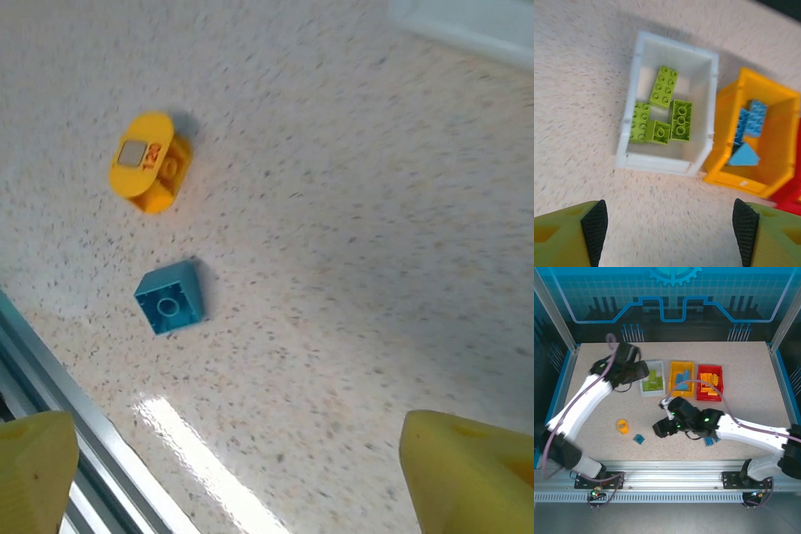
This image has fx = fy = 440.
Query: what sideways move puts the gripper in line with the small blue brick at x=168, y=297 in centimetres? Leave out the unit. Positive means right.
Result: -3.9
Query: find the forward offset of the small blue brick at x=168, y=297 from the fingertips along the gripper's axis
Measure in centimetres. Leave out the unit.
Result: 16.0
